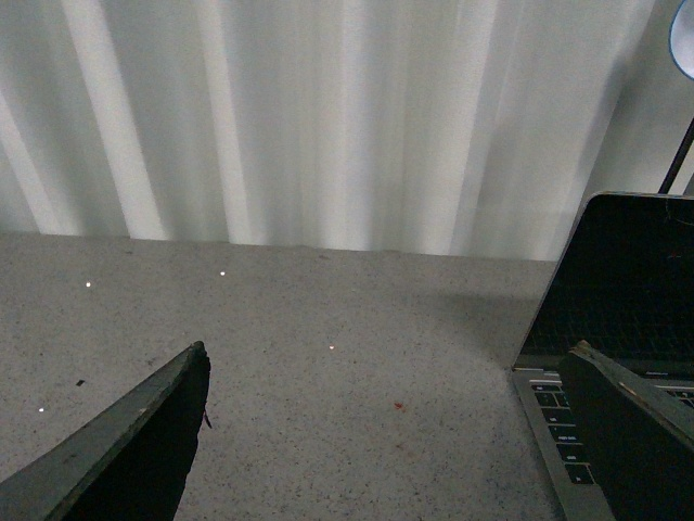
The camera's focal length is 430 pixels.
From this vantage point, how far off is the point at (206, 40)?
Answer: 19.6 inches
How far is the point at (243, 477) from the point at (312, 228)?
Answer: 14.9 inches
Where along the depth axis is the point at (312, 228), counting from the camera?
Answer: 25.2 inches
what is distance between the point at (468, 227) and the point at (599, 403)
Answer: 22.2 inches
Tell me how far into the scene the point at (243, 477) sits, measured from the camera.
Answer: 13.1 inches
Quick sanity check: the point at (531, 503) more than 7 inches out from the camera? Answer yes or no.
Answer: yes
Please tell me the depth of the point at (468, 227) as seen from the camera.
Answer: 24.8 inches
